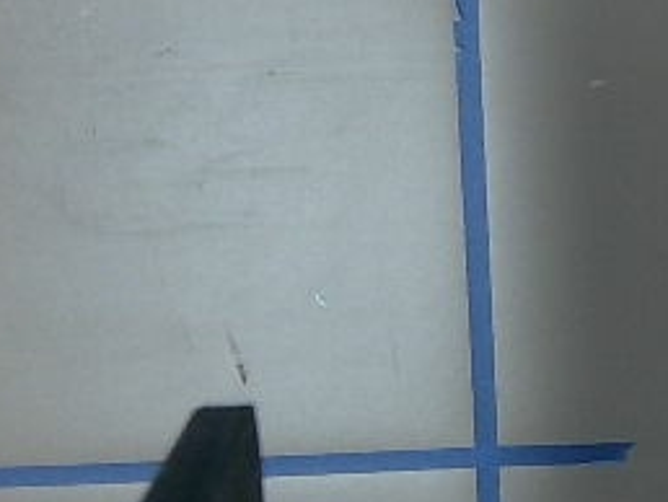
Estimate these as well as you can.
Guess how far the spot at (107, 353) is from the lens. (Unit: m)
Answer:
The spot at (107, 353) sits about 0.527 meters away.
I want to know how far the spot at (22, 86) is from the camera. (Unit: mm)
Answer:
The spot at (22, 86) sits about 495 millimeters away.
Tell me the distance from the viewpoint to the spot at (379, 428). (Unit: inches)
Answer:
I'd estimate 20.6 inches.
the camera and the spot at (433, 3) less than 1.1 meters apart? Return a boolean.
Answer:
True
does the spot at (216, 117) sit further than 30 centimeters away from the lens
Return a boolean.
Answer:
True
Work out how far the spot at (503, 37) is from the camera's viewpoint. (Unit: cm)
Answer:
I'd say 46.1 centimeters.
